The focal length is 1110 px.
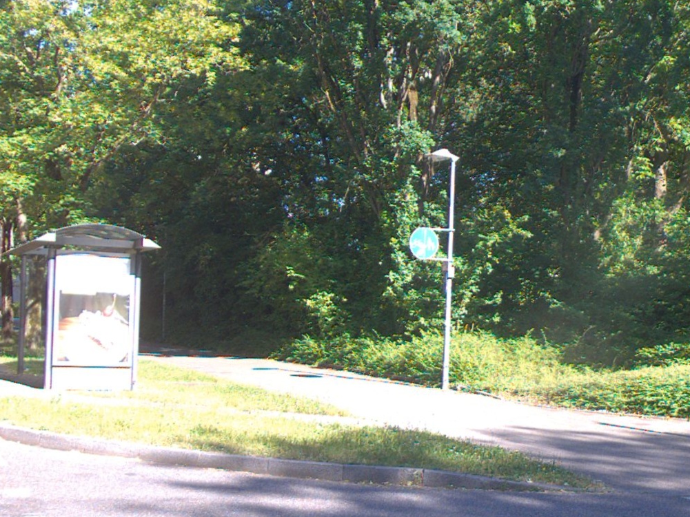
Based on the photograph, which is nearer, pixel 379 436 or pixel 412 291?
pixel 379 436

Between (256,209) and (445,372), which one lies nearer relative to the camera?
(445,372)

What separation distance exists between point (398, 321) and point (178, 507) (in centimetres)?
2025

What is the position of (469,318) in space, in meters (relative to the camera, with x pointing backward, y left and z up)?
(-26.37, -2.97, -1.36)

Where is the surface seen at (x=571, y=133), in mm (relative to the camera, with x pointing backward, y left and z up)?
(-27302, -5605, 2966)

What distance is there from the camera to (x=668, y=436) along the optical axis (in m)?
15.0

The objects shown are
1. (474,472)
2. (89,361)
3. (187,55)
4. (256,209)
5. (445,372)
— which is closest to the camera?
(474,472)

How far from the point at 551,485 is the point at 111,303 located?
10.9m

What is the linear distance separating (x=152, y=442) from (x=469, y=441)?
3586 millimetres

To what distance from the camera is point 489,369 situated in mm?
21908

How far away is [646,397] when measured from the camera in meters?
18.0

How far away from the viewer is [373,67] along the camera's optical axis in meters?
26.1

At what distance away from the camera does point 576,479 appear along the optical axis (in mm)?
10692

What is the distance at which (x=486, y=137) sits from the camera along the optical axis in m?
37.4

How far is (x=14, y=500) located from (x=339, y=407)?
8.40 metres

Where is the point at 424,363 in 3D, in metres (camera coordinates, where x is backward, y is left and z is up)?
(-23.63, -1.70, -2.12)

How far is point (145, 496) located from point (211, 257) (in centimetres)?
2777

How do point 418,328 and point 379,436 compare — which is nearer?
point 379,436

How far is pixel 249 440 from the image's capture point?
39.4ft

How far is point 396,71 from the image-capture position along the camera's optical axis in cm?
2537

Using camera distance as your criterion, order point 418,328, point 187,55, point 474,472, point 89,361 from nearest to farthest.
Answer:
1. point 474,472
2. point 89,361
3. point 187,55
4. point 418,328

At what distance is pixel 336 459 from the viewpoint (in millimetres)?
11074

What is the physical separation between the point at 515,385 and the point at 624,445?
697 centimetres
